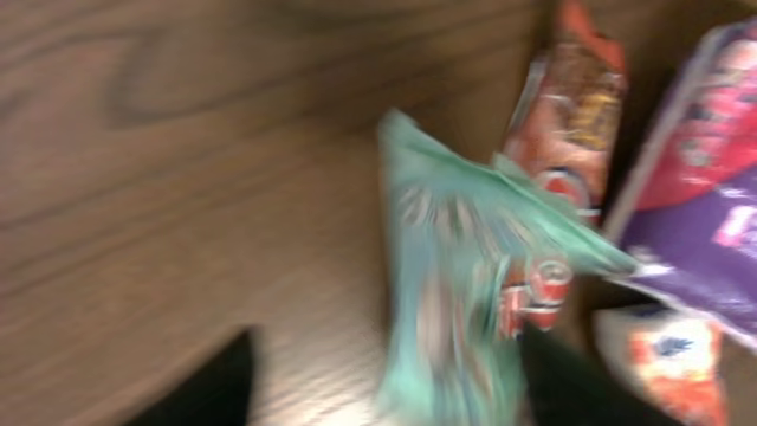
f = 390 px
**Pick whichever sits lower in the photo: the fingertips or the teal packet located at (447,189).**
In the photo, the fingertips appear lower than the teal packet located at (447,189).

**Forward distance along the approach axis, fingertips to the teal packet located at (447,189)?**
About 10.8 cm.

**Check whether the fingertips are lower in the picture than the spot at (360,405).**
No.

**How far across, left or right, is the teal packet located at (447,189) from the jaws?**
Looks like 3.6 cm right.

